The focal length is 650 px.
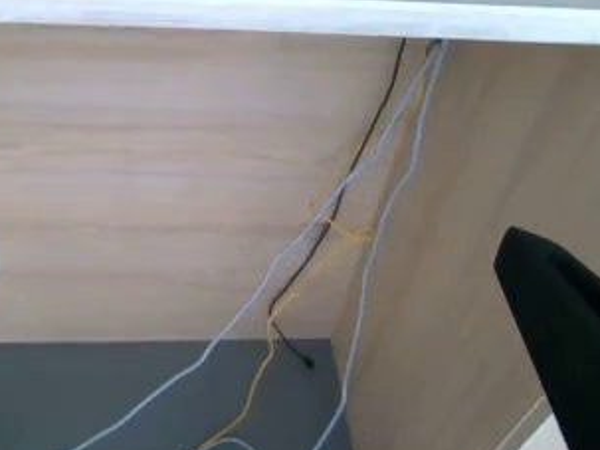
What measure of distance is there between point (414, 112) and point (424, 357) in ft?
1.135

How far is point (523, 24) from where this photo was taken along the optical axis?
1.125 ft

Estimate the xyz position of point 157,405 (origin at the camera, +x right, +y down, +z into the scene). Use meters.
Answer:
(-0.266, 0.339, 1.219)

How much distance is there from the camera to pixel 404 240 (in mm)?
1035

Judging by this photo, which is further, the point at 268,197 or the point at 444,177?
the point at 268,197

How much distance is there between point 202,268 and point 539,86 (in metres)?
0.650

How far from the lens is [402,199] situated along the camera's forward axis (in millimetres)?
1044

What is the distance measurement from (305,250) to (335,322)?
22.1cm

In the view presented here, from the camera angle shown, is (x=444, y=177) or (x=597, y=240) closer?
(x=597, y=240)

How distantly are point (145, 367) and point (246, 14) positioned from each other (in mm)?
1061

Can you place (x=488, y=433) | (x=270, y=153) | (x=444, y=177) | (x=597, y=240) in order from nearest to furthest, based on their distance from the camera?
(x=597, y=240) → (x=488, y=433) → (x=444, y=177) → (x=270, y=153)

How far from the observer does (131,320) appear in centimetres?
126.3

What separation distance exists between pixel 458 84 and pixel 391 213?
0.254m

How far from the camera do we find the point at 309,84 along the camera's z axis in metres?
0.963

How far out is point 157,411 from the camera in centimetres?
121.0

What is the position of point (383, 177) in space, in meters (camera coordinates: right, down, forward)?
(0.127, -0.073, 1.090)

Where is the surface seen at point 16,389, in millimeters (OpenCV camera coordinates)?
(-529, 308, 1184)

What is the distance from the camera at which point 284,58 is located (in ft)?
3.046

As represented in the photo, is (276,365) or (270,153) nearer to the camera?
(270,153)

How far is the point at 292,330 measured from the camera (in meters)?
1.349

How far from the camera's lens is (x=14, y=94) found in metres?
0.891

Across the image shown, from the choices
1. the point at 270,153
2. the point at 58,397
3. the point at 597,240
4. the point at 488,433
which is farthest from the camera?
the point at 58,397

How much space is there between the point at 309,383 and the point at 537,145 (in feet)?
2.391
